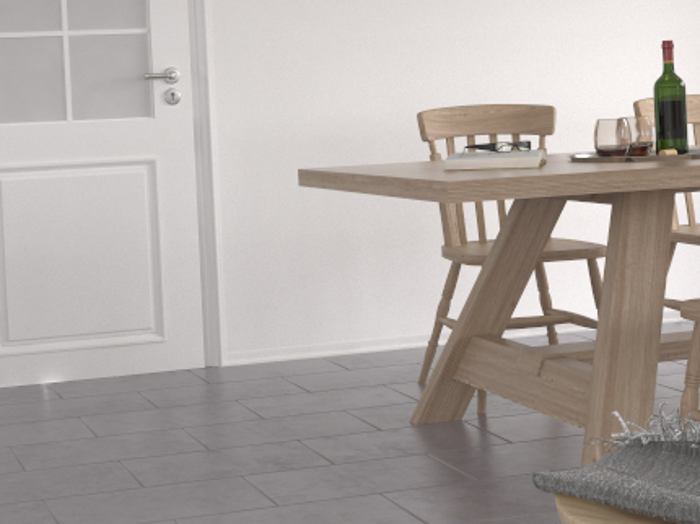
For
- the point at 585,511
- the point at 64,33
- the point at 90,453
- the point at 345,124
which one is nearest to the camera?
the point at 585,511

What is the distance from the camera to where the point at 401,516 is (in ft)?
10.8

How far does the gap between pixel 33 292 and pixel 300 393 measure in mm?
1022

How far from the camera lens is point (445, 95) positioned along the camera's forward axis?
5464 millimetres

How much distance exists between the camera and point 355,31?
209 inches

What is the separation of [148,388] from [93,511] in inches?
58.4

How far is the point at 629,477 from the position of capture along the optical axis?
169cm

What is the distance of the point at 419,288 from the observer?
5.49 metres

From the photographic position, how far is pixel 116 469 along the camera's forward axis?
12.4ft

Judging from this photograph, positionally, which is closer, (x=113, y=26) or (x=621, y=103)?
(x=113, y=26)

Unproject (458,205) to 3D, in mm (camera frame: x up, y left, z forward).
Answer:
(184, -347, 4714)

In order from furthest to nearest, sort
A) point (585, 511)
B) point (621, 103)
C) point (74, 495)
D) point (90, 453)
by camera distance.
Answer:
point (621, 103)
point (90, 453)
point (74, 495)
point (585, 511)

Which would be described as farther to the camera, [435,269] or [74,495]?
[435,269]

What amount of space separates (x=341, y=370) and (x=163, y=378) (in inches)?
24.3

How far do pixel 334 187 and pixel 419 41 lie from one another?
69.1 inches

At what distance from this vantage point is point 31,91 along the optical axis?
493 cm

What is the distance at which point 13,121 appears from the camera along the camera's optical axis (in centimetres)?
492

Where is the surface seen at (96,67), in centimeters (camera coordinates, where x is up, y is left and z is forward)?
(68, 89, 500)

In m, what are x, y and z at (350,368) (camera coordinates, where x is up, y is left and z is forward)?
(-0.37, 0.00, 5.12)

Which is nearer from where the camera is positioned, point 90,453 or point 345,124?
point 90,453

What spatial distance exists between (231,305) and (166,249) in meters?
0.32

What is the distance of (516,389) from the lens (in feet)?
12.6

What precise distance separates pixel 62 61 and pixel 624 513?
3704 mm
